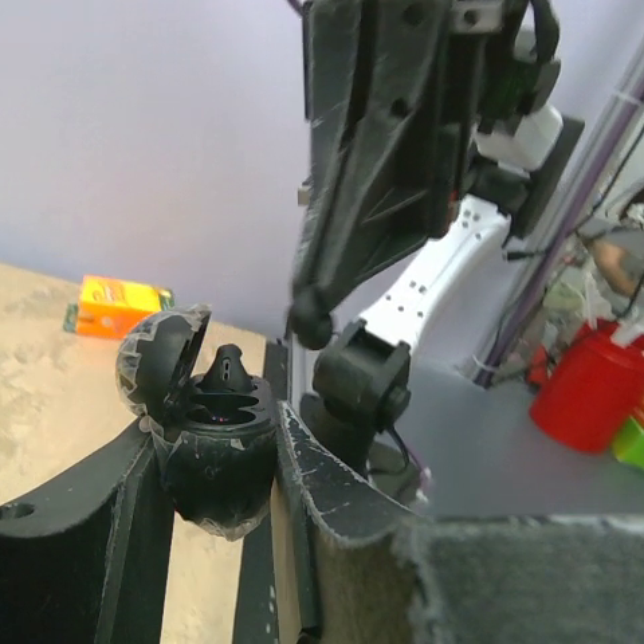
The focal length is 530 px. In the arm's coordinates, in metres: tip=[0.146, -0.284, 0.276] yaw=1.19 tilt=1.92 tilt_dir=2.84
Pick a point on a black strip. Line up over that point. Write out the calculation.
Black strip: at (254, 604)
Spot straight below the gripper: below the image
Gap right in the image ≈ 0.075 m
Gap up in the image ≈ 0.133 m
Image right, in the arm's axes = (cos(yaw), sin(yaw)) = (cos(1.19), sin(1.19)) = (0.372, 0.928)
Image up, in the arm's axes = (-sin(yaw), cos(yaw)) = (-0.928, 0.372)
Move = gap right * image right + gap up * image up = 0.075 * (0.372, 0.928) + 0.133 * (-0.928, 0.372) = (-0.096, 0.119) m
New position = tip + move = (0.146, -0.284) + (-0.096, 0.119) = (0.050, -0.165) m
Length of the move = sqrt((-0.096)^2 + 0.119^2) = 0.153 m
Lined up before the move (within 0.02 m)? 0.153 >= 0.02, so no
